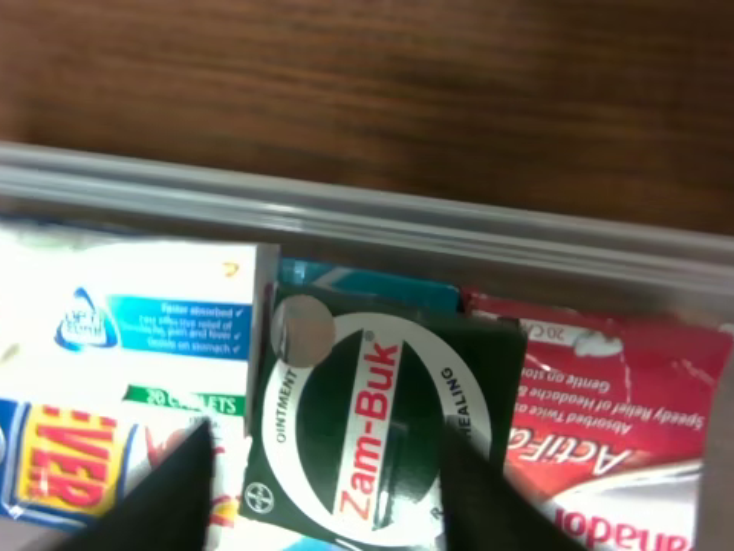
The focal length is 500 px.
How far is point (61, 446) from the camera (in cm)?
16.0
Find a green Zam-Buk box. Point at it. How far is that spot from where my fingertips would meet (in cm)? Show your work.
Where the fingertips would meet: at (326, 455), depth ≈ 9.5 cm
Green Zam-Buk box: at (415, 369), depth ≈ 11.8 cm
Ahead = object depth − fingertip depth = 11.8 − 9.5 = 2.3 cm
Right of the fingertips ≈ 2.1 cm
Down from the fingertips ≈ -1.2 cm
Straight-line distance = √(ahead² + right² + down²) = √(2.3² + 2.1² + (-1.2)²) = 3.3 cm
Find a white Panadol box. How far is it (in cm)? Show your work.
Location: (20, 311)
Edges: (43, 401), (61, 227)
Size in the image = √((61 − 43)² + (401 − 227)²) = 175 px
Physical size ≈ 4.5 cm
Distance = focal length × physical size / size in the image = 500 × 4.5 / 175 = 12.9 cm
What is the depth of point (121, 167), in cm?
18.9
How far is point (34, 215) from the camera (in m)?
0.194
